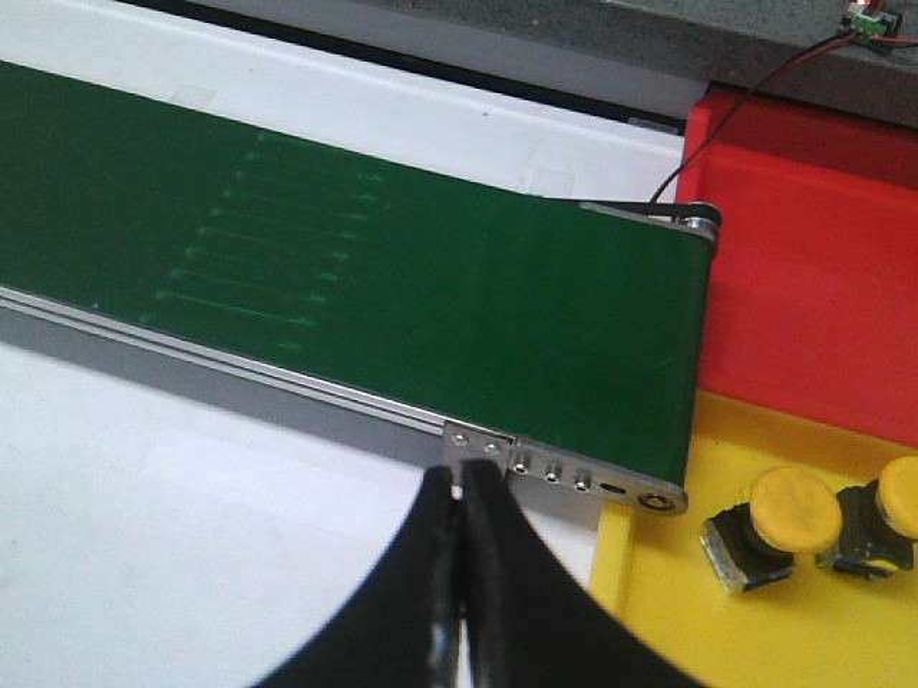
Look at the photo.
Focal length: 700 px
[request] If the centre marker had to be moved to sit on the yellow button at (795, 509), should the marker go right or left? Return JSON.
[reply] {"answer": "right"}
[request] Which border of the image, right or left, is nearer to the yellow tray at (821, 627)? Return JSON.
[reply] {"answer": "right"}
[request] Of the two sideways gaps around the yellow button at (795, 509), is the gap to the left border the smaller one? Return JSON.
[reply] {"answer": "no"}
